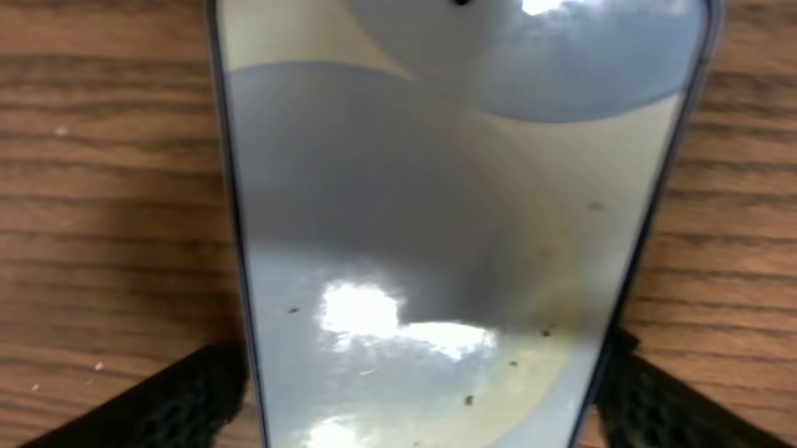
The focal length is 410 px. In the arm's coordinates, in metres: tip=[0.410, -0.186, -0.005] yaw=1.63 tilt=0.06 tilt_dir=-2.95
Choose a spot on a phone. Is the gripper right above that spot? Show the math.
Phone: pixel (452, 130)
Where the gripper would land: (395, 367)
Gap right in the picture ≈ 0.009 m
Gap up in the picture ≈ 0.057 m
Picture right, in the arm's axes = (cos(yaw), sin(yaw)) = (cos(1.63), sin(1.63)) = (-0.059, 0.998)
Picture up, in the arm's axes = (-sin(yaw), cos(yaw)) = (-0.998, -0.059)
Move = gap right × picture right + gap up × picture up = 0.009 × (-0.059, 0.998) + 0.057 × (-0.998, -0.059) = (-0.057, 0.006) m
New position = tip + move = (0.410, -0.186) + (-0.057, 0.006) = (0.353, -0.180) m
Distance to move = √((-0.057)² + 0.006²) = 0.057 m
Lined up (within 0.02 m)? 0.057 ≥ 0.02, so no
